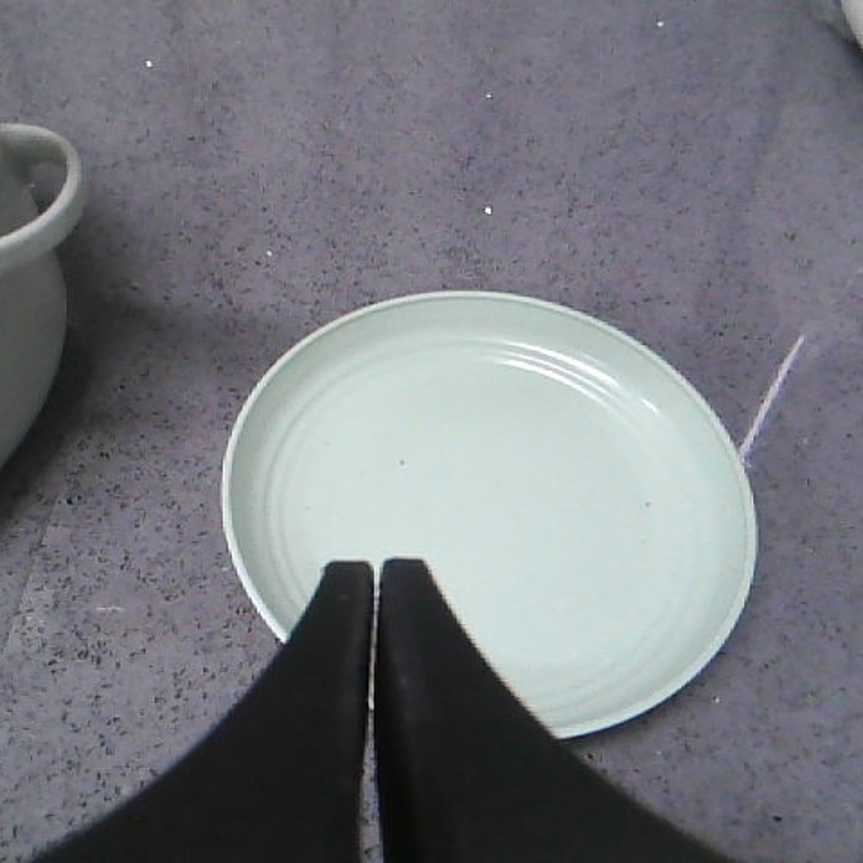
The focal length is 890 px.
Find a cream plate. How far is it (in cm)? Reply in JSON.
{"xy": [497, 439], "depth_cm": 37.2}
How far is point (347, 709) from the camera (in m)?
0.081
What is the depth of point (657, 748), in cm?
30.4
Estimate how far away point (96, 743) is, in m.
0.301
